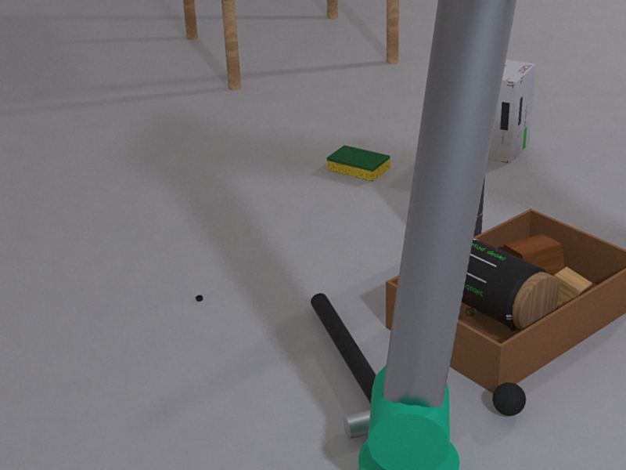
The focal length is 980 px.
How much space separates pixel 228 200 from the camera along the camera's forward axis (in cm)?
169.5

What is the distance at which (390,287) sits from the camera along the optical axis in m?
1.308

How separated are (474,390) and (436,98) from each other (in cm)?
50.2

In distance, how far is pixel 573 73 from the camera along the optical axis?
7.106ft

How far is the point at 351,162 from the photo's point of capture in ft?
5.738

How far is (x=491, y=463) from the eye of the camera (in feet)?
3.646

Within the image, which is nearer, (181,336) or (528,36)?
(181,336)

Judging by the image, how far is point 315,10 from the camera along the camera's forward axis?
263.7 cm

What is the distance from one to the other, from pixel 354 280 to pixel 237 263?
0.187 metres

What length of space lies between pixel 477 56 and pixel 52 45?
185.2cm

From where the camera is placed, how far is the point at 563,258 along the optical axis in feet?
4.760

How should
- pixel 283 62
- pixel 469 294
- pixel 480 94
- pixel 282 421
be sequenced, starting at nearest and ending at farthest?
1. pixel 480 94
2. pixel 282 421
3. pixel 469 294
4. pixel 283 62

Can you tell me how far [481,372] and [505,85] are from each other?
2.197 ft

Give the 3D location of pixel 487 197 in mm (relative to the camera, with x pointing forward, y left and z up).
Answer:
(1672, -299, 65)

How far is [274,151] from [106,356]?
2.187 ft

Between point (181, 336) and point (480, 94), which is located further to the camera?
point (181, 336)

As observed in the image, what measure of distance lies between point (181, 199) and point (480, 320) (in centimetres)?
60.7

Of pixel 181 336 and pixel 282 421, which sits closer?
pixel 282 421

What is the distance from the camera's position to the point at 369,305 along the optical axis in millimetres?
1396

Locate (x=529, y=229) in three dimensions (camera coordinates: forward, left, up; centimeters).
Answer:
(148.5, -32.8, 0.8)

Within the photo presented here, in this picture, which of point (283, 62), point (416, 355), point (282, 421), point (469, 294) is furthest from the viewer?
point (283, 62)

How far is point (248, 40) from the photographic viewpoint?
8.003ft

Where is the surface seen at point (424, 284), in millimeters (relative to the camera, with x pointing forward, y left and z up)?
(927, -106, -47)
